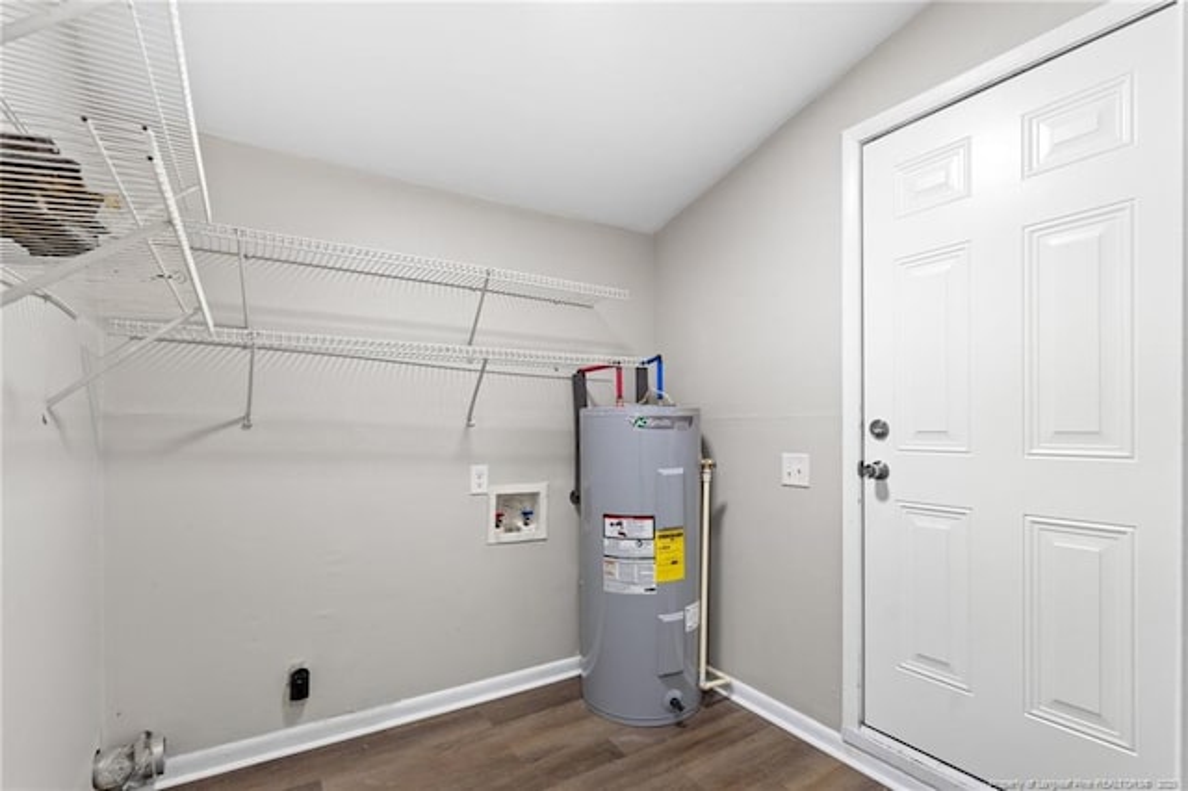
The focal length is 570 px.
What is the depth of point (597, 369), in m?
2.49
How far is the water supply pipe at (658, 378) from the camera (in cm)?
250.4
